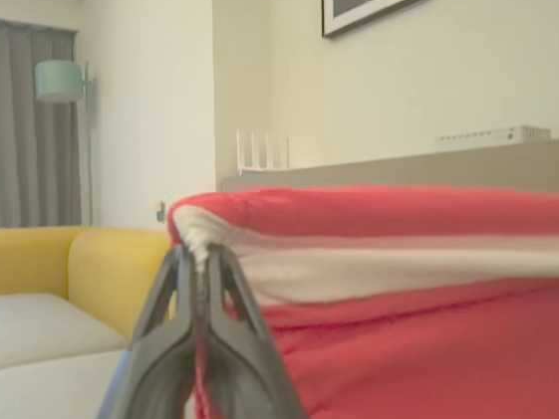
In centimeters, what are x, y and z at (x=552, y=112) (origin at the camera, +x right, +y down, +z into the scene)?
(60.7, -21.7, 120.4)

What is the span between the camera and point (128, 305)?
1681mm

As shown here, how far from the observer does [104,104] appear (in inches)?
111.93

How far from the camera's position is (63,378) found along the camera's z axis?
3.561ft

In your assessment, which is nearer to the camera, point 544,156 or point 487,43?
point 544,156

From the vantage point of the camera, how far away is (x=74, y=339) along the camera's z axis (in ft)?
4.733

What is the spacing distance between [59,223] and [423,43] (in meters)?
2.687

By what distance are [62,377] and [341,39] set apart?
135.8 cm

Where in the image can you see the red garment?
(486, 379)

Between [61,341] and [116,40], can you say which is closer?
[61,341]

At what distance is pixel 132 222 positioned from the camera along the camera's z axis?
250.3 cm

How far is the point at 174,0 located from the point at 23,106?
1661mm

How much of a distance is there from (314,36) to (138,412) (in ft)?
6.090

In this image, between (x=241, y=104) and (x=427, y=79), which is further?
(x=241, y=104)

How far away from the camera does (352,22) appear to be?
162.5 centimetres

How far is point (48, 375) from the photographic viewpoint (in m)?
1.095

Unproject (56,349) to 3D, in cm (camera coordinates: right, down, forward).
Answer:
(-64.9, 41.3, 133.0)

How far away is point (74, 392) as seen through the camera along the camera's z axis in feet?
3.293
